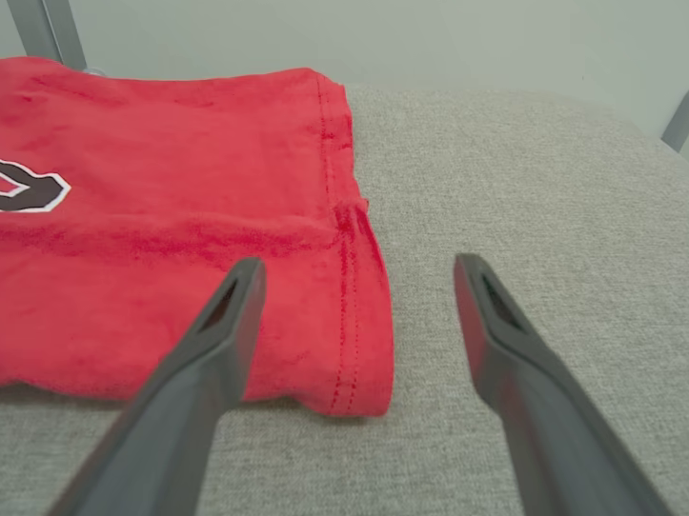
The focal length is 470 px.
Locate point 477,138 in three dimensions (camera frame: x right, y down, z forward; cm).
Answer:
(8.7, -7.8, 30.3)

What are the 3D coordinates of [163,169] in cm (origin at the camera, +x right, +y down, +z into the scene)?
(-9.1, -4.4, 23.5)

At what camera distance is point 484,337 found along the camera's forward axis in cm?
8.5

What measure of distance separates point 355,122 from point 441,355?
0.588 ft

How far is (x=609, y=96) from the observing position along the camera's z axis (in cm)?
74.1

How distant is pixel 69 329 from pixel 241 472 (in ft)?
0.246

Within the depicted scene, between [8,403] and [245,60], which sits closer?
[8,403]

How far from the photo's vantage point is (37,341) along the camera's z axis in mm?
151

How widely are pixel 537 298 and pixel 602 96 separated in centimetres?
68.9

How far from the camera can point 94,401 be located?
0.152 metres

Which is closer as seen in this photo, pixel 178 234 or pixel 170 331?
pixel 170 331

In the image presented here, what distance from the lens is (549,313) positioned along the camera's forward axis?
197 mm

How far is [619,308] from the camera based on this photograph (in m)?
0.204

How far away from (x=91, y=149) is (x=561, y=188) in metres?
0.256

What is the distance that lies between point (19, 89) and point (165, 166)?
0.113 m

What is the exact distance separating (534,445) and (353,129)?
252 mm

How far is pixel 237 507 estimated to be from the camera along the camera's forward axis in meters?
0.136

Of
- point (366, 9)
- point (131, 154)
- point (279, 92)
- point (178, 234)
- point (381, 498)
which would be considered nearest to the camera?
point (381, 498)

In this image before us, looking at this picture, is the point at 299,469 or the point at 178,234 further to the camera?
the point at 178,234

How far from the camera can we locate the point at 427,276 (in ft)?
0.671

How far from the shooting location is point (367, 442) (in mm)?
152

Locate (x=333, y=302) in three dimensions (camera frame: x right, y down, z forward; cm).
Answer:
(-0.4, 1.7, 17.6)

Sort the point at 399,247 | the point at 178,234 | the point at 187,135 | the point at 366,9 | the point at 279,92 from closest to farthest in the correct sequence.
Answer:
the point at 178,234 < the point at 399,247 < the point at 187,135 < the point at 279,92 < the point at 366,9
